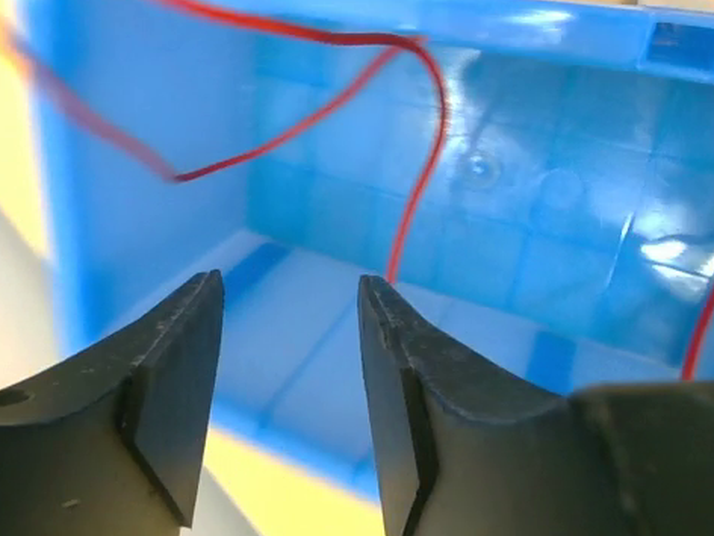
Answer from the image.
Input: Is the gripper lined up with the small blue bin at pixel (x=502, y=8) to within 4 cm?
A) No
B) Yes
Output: A) No
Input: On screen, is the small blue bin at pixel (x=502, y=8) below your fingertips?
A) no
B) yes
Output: A) no
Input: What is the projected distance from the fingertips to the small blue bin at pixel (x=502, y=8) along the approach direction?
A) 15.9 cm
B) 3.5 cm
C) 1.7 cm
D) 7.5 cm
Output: C) 1.7 cm
